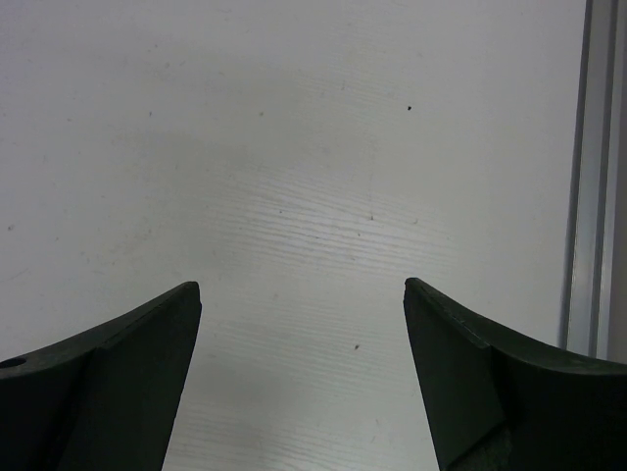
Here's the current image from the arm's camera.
- What's the depth of the spot at pixel (363, 339) in this frame?
A) 30.2 centimeters
B) 44.3 centimeters
- A
- depth of the spot at pixel (342, 225)
A) 101.8 centimeters
B) 68.7 centimeters
C) 31.3 centimeters
D) 46.4 centimeters
- C
- how far the spot at pixel (43, 171) from the spot at pixel (332, 439)
A) 63.7 centimeters
B) 29.4 centimeters
C) 13.6 centimeters
- B
- Is it the spot at pixel (455, 176) or the spot at pixel (332, 439) that's farther from the camera?
A) the spot at pixel (332, 439)
B) the spot at pixel (455, 176)
- B
- Which one is closer up, the spot at pixel (220, 147) or the spot at pixel (553, 119)?
A) the spot at pixel (553, 119)
B) the spot at pixel (220, 147)
- B
- What is the true 3D distance from the spot at pixel (220, 147) to the spot at pixel (455, 176)?
A) 40.7 centimeters
B) 9.7 centimeters
C) 19.9 centimeters
D) 4.7 centimeters
- C
